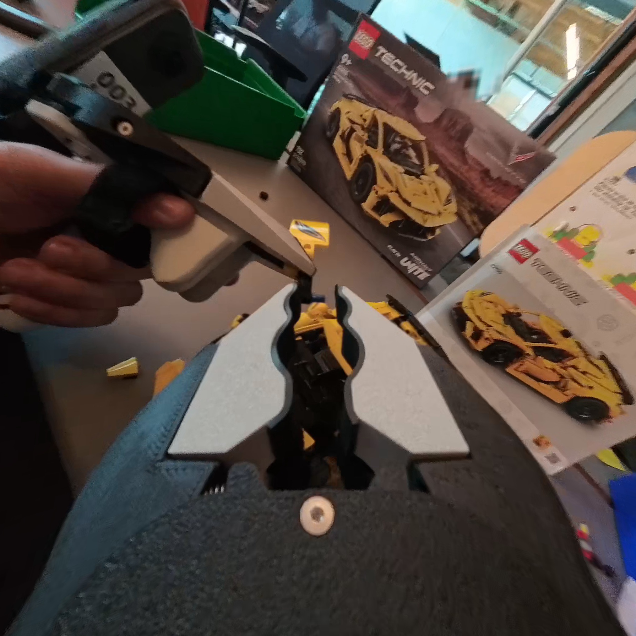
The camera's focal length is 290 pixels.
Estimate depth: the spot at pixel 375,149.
The spot at pixel 375,149 sits about 19.8 inches away.
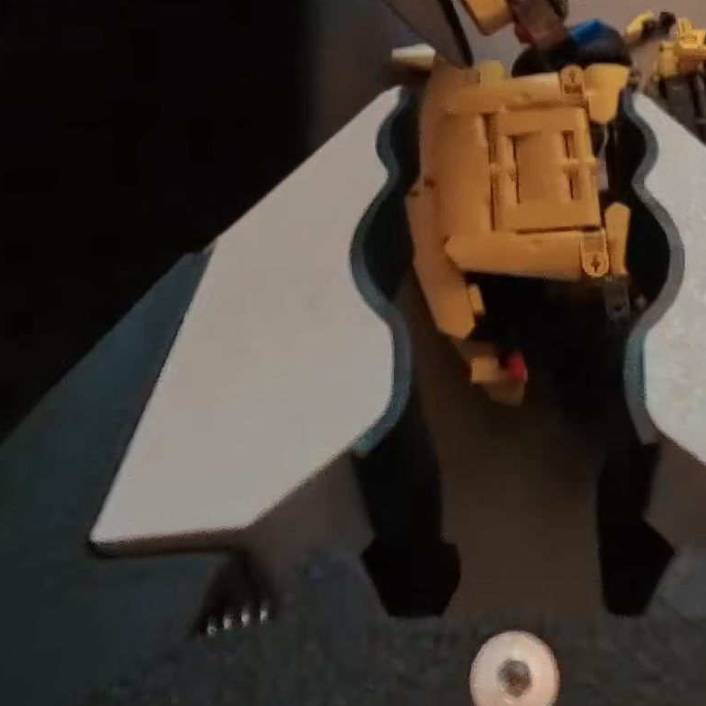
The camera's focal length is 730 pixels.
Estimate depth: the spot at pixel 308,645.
The spot at pixel 308,645 sits about 2.4 inches away.
